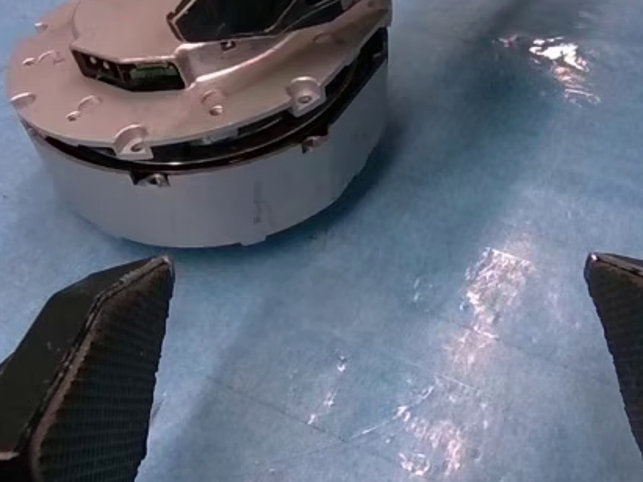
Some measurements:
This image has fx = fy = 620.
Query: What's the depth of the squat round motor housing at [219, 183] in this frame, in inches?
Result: around 5.2 inches
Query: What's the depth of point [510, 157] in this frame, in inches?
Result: around 6.8 inches
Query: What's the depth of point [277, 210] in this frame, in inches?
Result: around 5.6 inches
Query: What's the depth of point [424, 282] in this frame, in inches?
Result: around 5.8 inches
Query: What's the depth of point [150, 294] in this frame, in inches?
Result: around 3.7 inches
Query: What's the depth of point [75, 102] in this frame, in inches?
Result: around 5.3 inches
